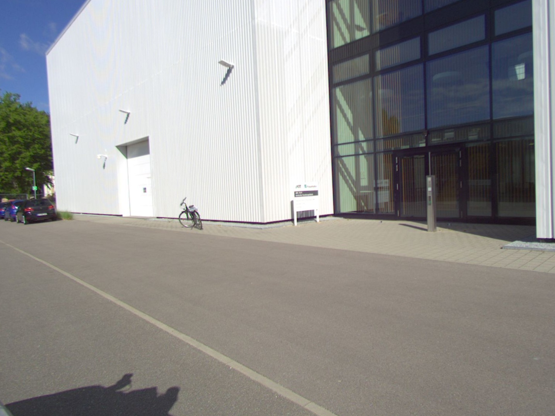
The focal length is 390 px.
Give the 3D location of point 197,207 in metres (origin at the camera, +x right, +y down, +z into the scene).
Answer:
(-2.90, -0.01, 14.13)

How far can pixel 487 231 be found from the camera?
9.91 metres

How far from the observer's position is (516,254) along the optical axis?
22.2 ft

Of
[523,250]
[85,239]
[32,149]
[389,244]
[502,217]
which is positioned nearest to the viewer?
[523,250]

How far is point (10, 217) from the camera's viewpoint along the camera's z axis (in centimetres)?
2714

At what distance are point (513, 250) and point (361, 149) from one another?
11115mm

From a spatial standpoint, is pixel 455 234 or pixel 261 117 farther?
pixel 261 117

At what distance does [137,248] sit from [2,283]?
367cm

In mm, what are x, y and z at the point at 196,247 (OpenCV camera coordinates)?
(-2108, 995, 10138)

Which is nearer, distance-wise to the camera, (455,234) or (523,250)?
(523,250)

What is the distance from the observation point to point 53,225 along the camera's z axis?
21.7 meters

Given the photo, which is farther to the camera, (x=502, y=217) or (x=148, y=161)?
(x=148, y=161)

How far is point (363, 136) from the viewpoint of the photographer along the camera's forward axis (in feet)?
58.2

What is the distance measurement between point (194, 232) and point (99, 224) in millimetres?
8695

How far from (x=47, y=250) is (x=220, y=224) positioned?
5805 millimetres

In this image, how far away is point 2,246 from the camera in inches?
530

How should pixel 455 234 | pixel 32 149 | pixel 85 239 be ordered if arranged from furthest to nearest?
pixel 32 149 > pixel 85 239 > pixel 455 234

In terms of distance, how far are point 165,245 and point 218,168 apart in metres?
5.70

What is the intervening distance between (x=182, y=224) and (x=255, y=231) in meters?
3.86

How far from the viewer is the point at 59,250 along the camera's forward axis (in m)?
11.3

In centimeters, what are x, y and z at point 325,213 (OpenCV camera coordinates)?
(202, 21, 1601)

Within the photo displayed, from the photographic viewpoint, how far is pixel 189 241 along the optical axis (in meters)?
11.1

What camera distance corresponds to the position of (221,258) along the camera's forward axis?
27.5 feet
